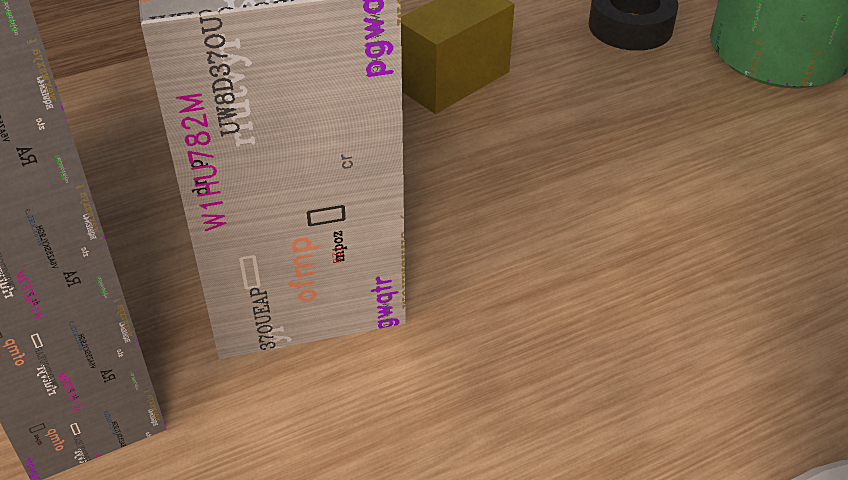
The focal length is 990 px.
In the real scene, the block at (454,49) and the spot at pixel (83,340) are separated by 28 cm, point to point.
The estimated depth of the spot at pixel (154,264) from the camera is 49 cm.
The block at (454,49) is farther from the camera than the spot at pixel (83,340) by 19 cm.
